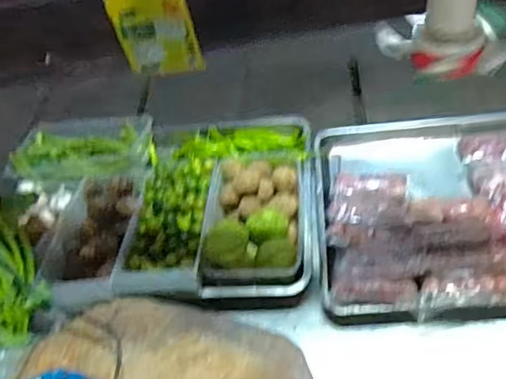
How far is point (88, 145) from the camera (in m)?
1.044
